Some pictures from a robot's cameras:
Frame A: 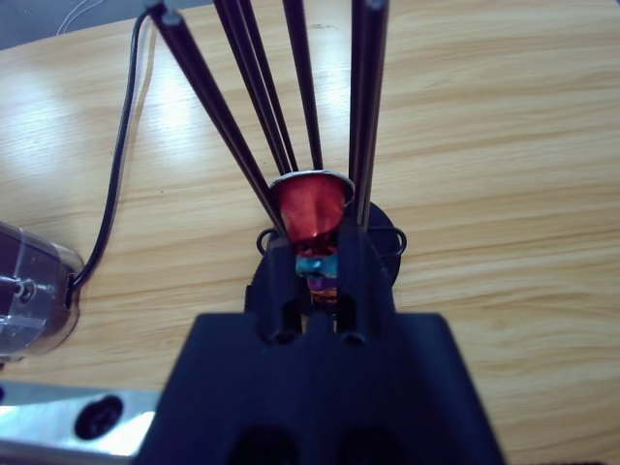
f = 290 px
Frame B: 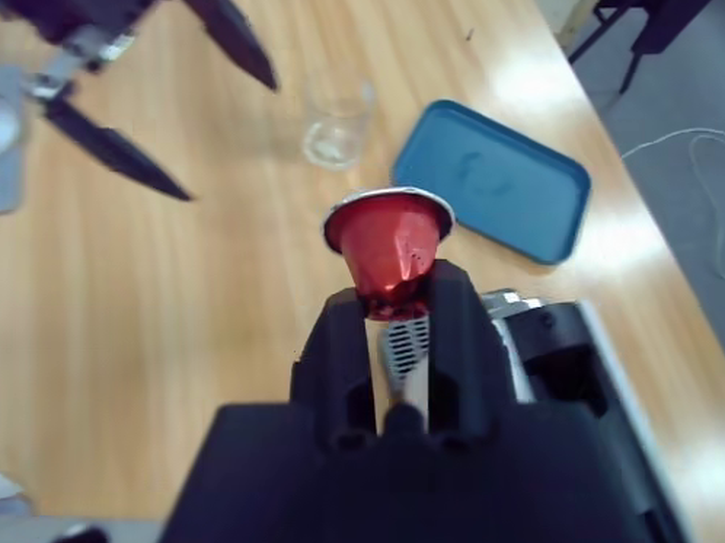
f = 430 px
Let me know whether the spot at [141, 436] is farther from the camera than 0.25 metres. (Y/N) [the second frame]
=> Y
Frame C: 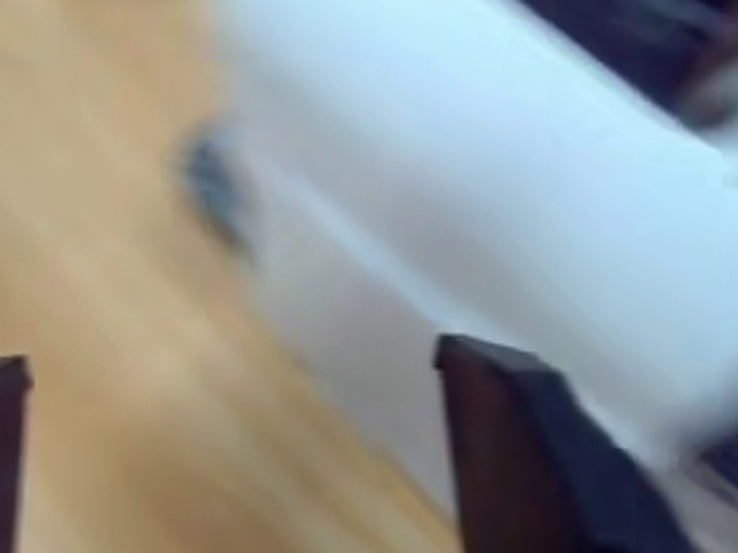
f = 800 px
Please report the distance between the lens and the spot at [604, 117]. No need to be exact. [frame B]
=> 1.86 metres
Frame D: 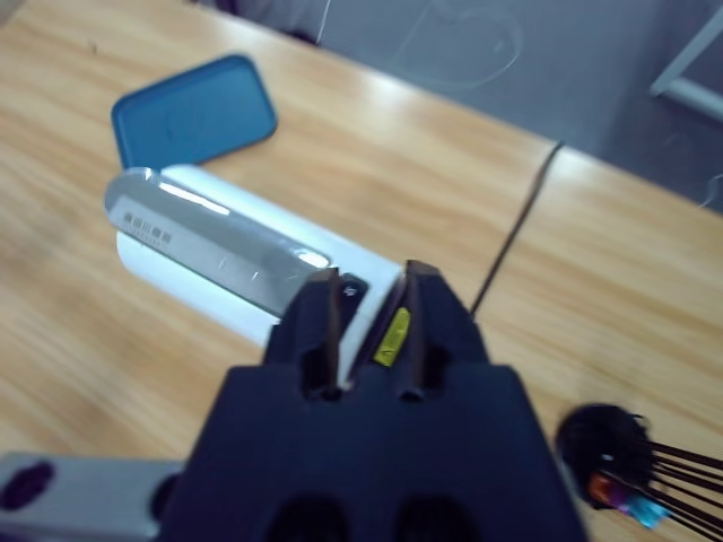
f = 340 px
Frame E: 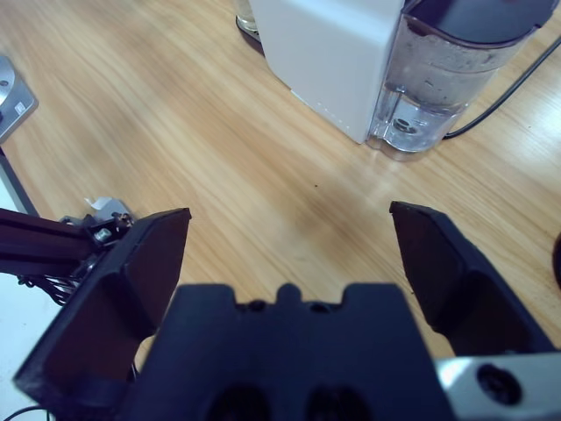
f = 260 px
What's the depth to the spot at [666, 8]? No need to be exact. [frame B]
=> 1.40 metres
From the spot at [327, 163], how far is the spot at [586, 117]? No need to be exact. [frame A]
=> 0.26 metres
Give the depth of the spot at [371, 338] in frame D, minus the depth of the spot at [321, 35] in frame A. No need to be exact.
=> -0.08 metres
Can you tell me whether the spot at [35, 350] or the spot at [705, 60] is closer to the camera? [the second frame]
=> the spot at [35, 350]
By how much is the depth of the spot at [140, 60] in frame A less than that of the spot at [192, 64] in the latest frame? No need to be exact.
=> 0.06 metres
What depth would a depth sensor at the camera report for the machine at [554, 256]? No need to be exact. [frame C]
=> 0.21 metres
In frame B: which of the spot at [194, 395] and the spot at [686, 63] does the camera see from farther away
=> the spot at [686, 63]
